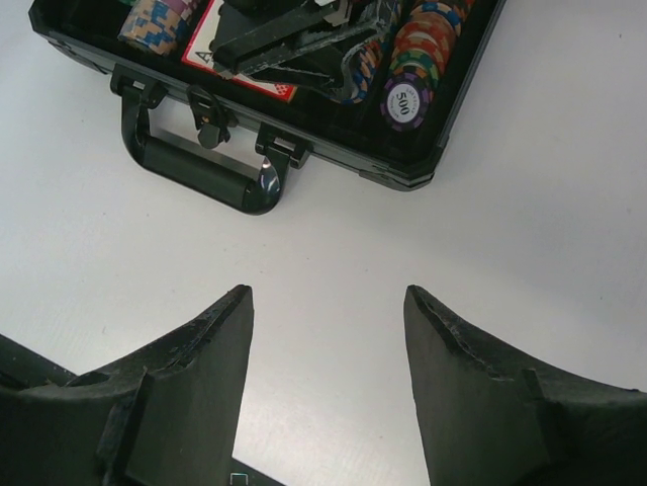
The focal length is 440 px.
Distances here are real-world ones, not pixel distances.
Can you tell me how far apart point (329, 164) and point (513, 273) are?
15.7 centimetres

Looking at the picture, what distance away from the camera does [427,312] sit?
0.374 feet

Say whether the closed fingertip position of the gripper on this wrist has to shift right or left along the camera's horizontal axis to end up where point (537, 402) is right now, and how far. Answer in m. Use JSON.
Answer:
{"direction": "right", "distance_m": 0.026}

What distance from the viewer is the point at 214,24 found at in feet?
1.076

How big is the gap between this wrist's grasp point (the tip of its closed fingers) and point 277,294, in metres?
0.183

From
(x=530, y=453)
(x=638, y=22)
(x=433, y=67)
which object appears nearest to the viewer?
(x=530, y=453)

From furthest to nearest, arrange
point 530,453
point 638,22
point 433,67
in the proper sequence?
point 638,22 → point 433,67 → point 530,453

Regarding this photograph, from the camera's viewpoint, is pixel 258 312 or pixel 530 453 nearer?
pixel 530 453

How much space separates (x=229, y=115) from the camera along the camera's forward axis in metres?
0.307

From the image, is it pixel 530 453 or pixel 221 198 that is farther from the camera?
pixel 221 198

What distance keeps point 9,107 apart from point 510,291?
1.426 feet

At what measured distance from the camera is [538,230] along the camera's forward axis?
0.308m

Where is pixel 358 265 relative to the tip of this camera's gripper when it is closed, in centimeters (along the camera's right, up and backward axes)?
(2.4, 0.0, -17.3)

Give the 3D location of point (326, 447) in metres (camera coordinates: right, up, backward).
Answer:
(0.002, -0.146, -0.311)

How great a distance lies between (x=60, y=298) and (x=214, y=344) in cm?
31.5

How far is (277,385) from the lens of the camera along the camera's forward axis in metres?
0.320

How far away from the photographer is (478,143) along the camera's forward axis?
32.0cm

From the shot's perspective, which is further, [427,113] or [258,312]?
[258,312]

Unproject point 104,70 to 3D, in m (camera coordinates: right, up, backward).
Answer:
(-0.177, 0.139, -0.354)

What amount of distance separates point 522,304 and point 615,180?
11.1 cm

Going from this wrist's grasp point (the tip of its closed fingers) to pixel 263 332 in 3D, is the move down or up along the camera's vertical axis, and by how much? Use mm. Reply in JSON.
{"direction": "down", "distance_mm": 50}

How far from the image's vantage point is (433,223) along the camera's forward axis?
31.8 cm

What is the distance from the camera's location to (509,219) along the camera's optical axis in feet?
1.021

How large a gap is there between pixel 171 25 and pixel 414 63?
0.181 m

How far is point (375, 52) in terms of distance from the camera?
30.2 centimetres

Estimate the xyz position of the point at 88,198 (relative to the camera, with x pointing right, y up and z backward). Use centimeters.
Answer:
(-19.1, 3.6, -35.7)

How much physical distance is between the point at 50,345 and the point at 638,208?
454mm
